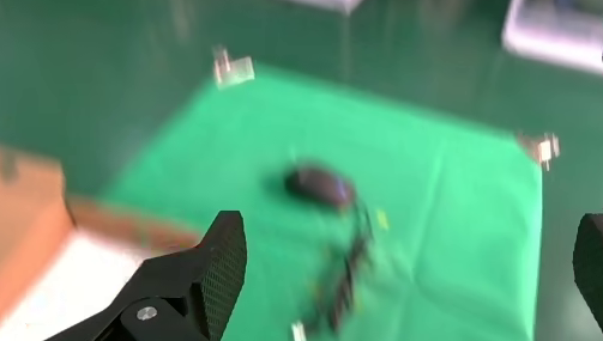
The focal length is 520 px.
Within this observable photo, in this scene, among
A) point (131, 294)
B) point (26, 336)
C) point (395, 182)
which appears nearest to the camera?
point (131, 294)

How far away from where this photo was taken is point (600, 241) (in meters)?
0.13

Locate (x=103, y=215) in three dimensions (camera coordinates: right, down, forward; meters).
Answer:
(-0.226, 0.054, 0.646)

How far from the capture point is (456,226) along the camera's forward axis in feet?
2.17

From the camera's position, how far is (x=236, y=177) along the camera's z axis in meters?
0.72

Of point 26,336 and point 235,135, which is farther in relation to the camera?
point 235,135

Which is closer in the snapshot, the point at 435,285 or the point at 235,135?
the point at 435,285

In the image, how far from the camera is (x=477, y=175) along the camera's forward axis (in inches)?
28.61

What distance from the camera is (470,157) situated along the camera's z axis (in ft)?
2.47

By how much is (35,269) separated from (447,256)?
468 mm

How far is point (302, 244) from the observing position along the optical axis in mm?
639

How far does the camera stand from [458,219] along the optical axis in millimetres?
669

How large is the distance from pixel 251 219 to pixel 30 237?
0.771 feet

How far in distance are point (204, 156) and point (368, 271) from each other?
28.5 cm

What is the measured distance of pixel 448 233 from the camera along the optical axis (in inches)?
25.68

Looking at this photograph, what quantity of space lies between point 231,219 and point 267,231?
50.4 centimetres

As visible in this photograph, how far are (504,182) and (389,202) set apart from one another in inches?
6.99

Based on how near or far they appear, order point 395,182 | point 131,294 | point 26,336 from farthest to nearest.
point 395,182 → point 26,336 → point 131,294

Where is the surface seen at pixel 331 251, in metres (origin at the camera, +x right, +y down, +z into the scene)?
(0.038, 0.099, 0.632)

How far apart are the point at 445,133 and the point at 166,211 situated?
41.8cm

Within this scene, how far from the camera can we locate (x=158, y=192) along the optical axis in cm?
69.8

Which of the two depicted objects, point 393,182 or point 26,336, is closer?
point 26,336

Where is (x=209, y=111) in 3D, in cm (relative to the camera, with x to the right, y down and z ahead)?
(-13.3, -8.6, 81.3)
